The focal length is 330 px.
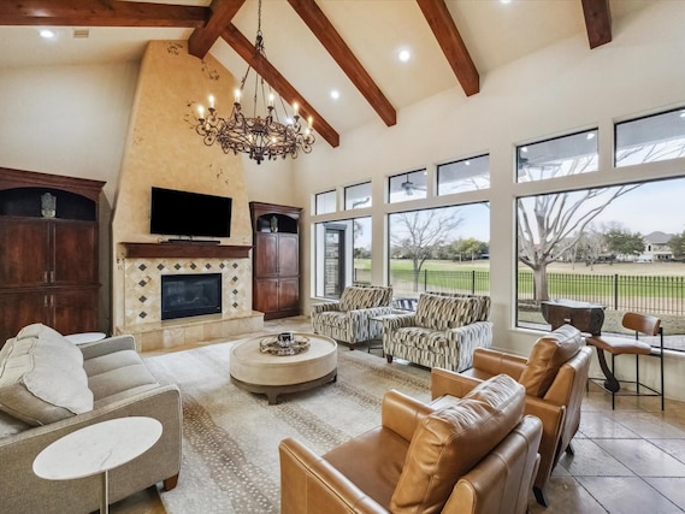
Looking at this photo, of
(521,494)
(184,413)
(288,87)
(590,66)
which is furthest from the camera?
(288,87)

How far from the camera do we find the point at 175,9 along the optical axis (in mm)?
4901

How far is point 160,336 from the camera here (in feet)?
17.4

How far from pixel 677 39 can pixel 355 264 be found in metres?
5.65

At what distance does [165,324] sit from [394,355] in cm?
388

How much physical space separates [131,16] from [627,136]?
6.38 meters

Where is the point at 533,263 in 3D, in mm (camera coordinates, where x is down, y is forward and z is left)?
(86, 4641, -2701)

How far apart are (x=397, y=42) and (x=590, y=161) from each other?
317 centimetres

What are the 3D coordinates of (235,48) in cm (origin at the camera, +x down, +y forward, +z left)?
(-374, 595, 193)

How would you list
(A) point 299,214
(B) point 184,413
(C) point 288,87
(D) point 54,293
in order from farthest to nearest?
(A) point 299,214 > (C) point 288,87 > (D) point 54,293 > (B) point 184,413

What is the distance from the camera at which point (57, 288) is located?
4938 mm

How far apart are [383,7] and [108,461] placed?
18.3 ft

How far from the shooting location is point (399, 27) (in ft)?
15.6

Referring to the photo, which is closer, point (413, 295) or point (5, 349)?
point (5, 349)

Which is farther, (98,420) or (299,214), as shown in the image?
(299,214)

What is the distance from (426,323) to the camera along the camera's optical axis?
4692 millimetres

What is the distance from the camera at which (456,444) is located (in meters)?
1.04

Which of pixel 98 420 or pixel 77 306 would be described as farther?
pixel 77 306

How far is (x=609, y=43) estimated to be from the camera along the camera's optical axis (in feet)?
12.5

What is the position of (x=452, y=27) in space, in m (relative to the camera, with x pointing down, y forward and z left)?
(-3.04, 4.36, -1.45)

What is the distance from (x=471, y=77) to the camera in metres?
4.83

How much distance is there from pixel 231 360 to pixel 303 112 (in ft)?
17.4

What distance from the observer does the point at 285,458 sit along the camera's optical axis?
4.88 ft
